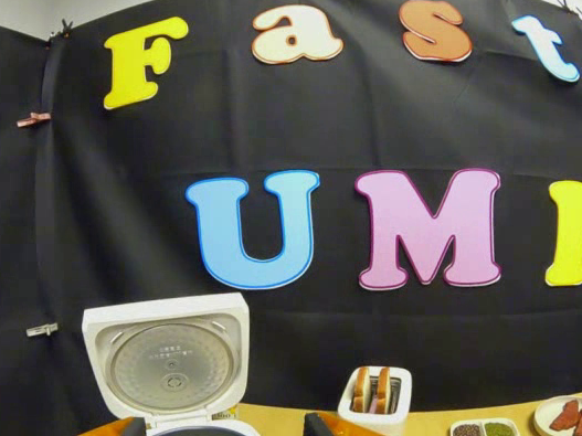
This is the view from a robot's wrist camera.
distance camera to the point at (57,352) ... 835 mm
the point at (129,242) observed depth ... 864 mm
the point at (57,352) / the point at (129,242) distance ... 484 mm
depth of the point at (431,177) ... 796 mm
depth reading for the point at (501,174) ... 775 mm
